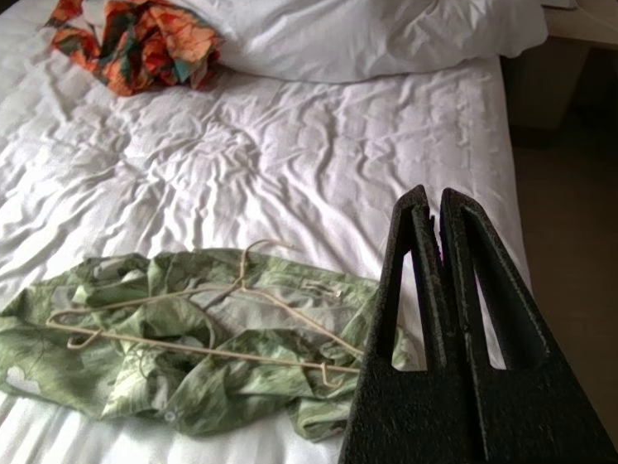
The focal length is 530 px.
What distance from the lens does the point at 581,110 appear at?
77.05 inches

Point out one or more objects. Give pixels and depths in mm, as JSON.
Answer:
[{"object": "shirt", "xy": [171, 334], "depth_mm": 660}]

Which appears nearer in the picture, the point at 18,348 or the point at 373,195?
the point at 18,348

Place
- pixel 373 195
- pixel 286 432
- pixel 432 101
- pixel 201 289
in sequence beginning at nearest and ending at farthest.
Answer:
pixel 286 432, pixel 201 289, pixel 373 195, pixel 432 101

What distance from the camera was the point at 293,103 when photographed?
109.3 centimetres

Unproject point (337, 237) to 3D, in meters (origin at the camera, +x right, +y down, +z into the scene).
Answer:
(0.046, 0.008, 0.831)

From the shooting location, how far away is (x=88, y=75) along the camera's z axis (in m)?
1.155

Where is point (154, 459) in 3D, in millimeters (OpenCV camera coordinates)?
(-164, 247, 614)

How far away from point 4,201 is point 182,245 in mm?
294

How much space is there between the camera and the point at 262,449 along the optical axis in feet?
2.006

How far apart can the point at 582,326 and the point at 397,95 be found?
0.861 meters

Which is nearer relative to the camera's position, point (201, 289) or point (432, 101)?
point (201, 289)

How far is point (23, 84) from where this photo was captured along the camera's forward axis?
1.126 m

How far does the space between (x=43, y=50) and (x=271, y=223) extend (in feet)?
2.329

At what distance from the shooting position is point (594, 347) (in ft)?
4.471

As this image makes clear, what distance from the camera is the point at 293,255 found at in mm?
808

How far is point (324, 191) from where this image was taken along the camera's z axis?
907mm

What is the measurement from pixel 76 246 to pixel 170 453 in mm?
363
